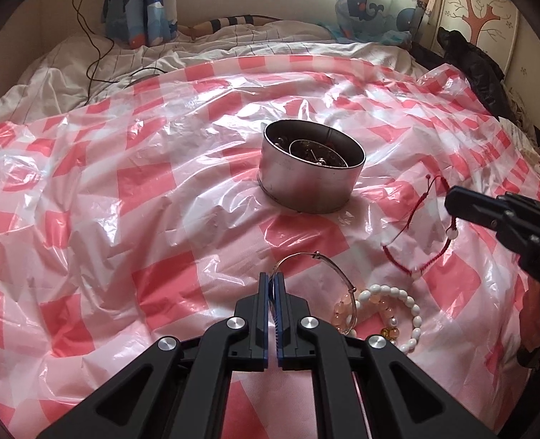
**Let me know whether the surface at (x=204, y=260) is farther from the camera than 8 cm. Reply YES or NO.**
YES

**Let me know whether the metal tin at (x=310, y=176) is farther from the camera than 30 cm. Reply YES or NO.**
NO

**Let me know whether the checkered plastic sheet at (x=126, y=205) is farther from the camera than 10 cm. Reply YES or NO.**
YES

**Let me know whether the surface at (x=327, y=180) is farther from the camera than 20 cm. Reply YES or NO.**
NO

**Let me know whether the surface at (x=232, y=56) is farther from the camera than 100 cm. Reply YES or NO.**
NO

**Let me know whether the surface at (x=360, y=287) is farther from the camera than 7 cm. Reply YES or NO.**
YES

